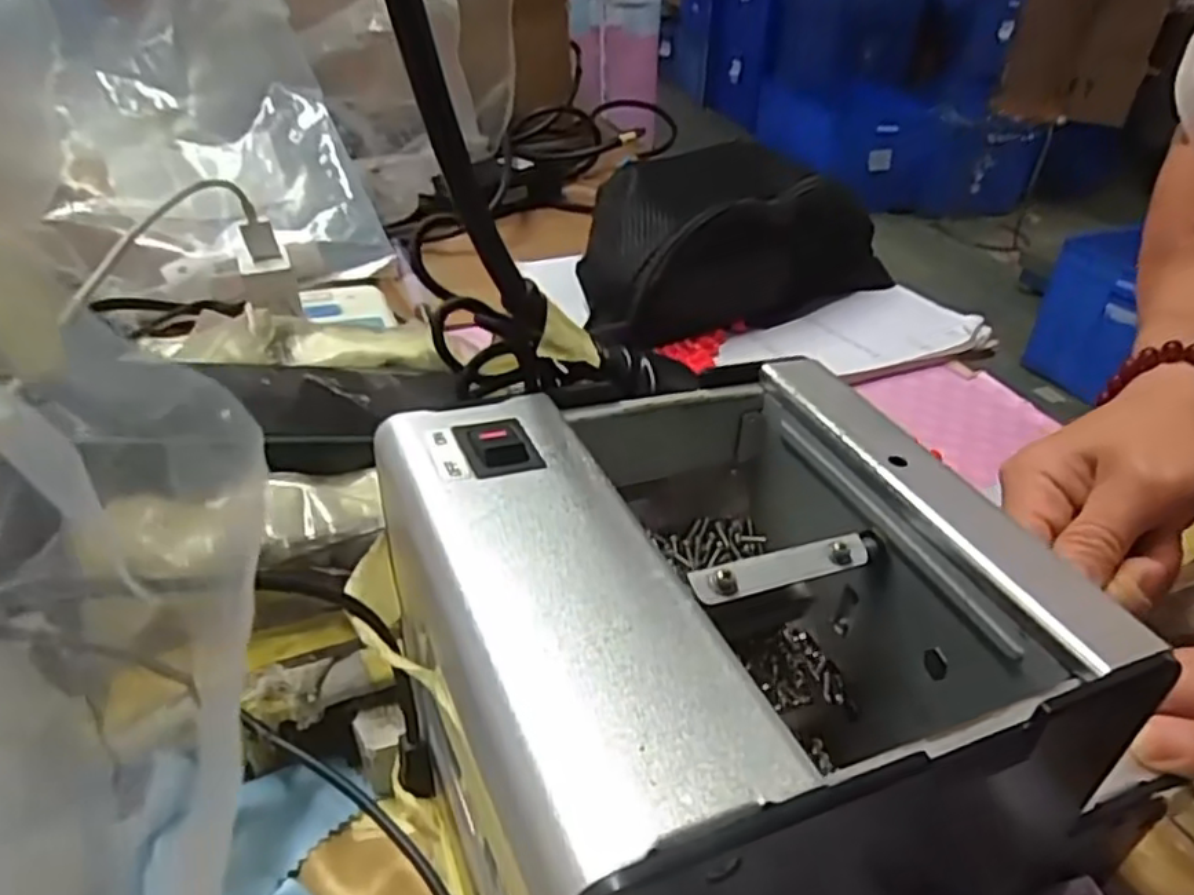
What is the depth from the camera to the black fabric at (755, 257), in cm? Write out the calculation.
Edge pixels: (577, 277), (869, 215)
Physical size across the view ≈ 20.5 cm
Size in the image = sqrt((869 - 577)^2 + (277 - 215)^2) = 299 px
Focal length ≈ 820 px
Distance from the camera = focal length * physical size / size in the image = 820 * 20.5 / 299 = 56.2 cm
